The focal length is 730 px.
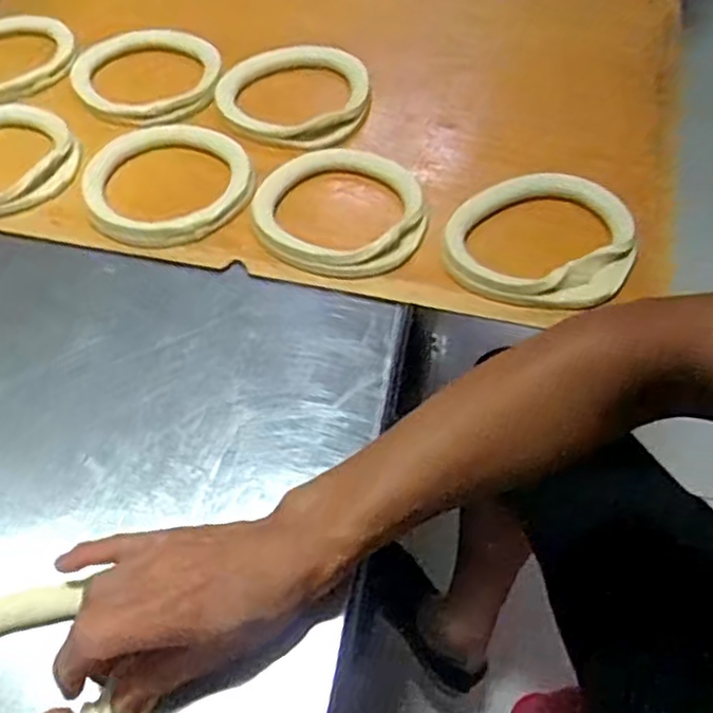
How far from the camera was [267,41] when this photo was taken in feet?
3.338

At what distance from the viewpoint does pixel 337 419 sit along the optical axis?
53.2 cm

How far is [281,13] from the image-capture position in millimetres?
962

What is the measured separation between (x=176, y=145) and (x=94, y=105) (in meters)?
0.131

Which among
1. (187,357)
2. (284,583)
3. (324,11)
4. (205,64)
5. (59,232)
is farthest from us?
(324,11)

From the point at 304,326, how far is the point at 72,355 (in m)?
0.190

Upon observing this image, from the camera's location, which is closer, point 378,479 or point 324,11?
point 378,479

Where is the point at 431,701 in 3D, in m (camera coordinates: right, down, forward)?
(0.120, 0.552, 1.163)

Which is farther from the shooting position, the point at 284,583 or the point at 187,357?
the point at 187,357

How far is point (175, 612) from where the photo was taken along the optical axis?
0.375 meters

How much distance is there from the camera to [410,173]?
677 mm

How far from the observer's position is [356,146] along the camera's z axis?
69.6 cm

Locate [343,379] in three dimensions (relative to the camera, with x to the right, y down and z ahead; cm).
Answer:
(-1.0, 1.8, 55.4)

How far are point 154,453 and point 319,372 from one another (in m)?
0.135

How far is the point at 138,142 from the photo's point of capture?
0.691 m

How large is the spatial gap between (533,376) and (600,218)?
0.846 ft

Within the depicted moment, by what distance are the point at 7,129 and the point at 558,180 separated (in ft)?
1.774

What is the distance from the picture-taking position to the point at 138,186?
0.662m

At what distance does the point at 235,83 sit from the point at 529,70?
32.2cm

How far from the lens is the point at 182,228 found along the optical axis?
640 millimetres

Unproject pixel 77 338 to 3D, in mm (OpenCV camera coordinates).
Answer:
(-230, -15, 602)

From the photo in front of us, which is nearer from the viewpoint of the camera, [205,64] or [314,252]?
[314,252]

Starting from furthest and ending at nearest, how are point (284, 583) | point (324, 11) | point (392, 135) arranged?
point (324, 11) → point (392, 135) → point (284, 583)
